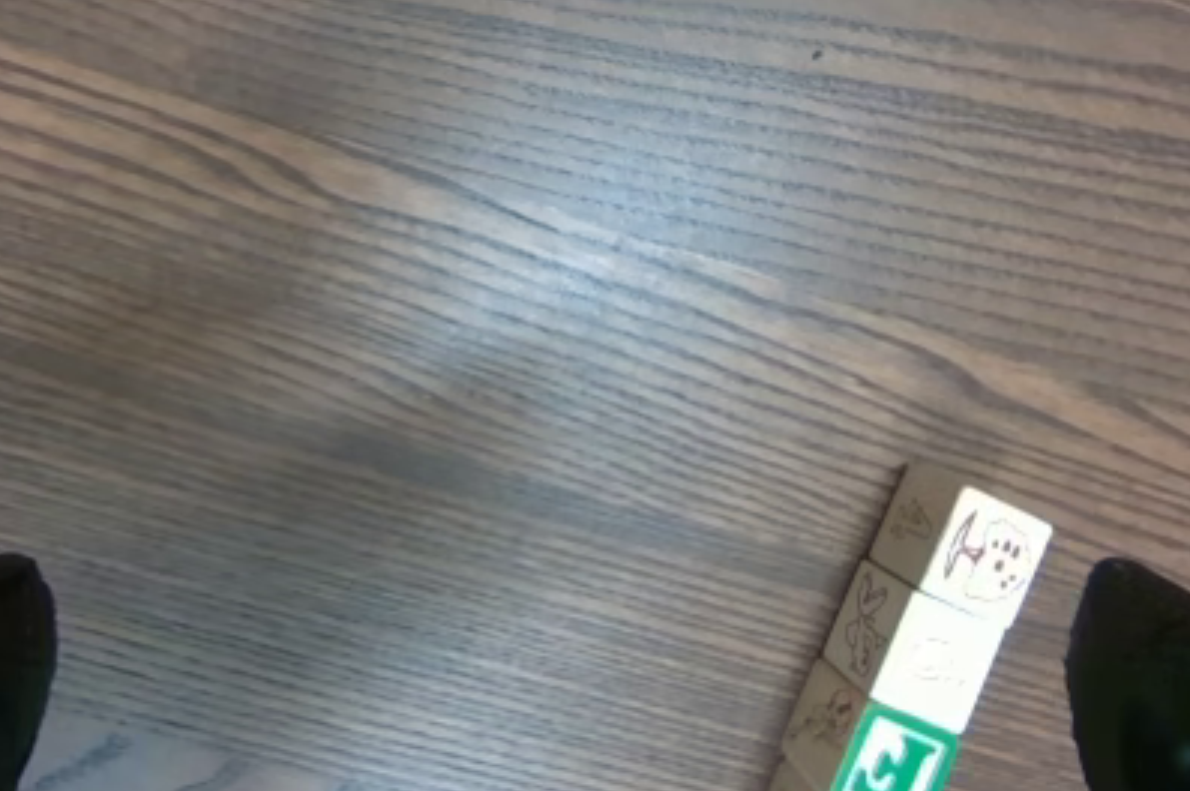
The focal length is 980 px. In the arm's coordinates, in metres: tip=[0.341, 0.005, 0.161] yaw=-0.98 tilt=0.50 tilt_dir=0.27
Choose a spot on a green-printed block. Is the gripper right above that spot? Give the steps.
Green-printed block: pixel (897, 762)
Spot straight below the gripper: (432, 405)
Offset right in the image ≈ 0.120 m
Offset up in the image ≈ -0.092 m
Image right, in the arm's axes = (cos(yaw), sin(yaw)) = (cos(-0.98), sin(-0.98)) = (0.557, -0.830)
Image up, in the arm's axes = (-sin(yaw), cos(yaw)) = (0.830, 0.557)
Move = offset right * image right + offset up * image up = 0.120 * (0.557, -0.830) + (-0.092) * (0.830, 0.557) = (-0.010, -0.151) m
Target = tip + move = (0.341, 0.005) + (-0.010, -0.151) = (0.331, -0.146) m
Distance to move = sqrt((-0.010)^2 + (-0.151)^2) = 0.151 m
Lined up (within 0.02 m)? 0.151 >= 0.02, so no
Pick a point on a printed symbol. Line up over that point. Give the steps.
Printed symbol: pixel (999, 555)
Spot straight below the gripper: (432, 405)
Offset right in the image ≈ 0.149 m
Offset up in the image ≈ -0.038 m
Image right, in the arm's axes = (cos(yaw), sin(yaw)) = (cos(-0.98), sin(-0.98)) = (0.557, -0.830)
Image up, in the arm's axes = (-sin(yaw), cos(yaw)) = (0.830, 0.557)
Move = offset right * image right + offset up * image up = 0.149 * (0.557, -0.830) + (-0.038) * (0.830, 0.557) = (0.051, -0.145) m
Target = tip + move = (0.341, 0.005) + (0.051, -0.145) = (0.392, -0.140) m
Distance to move = sqrt(0.051^2 + (-0.145)^2) = 0.154 m
Lined up already (within 0.02 m)? 0.154 >= 0.02, so no
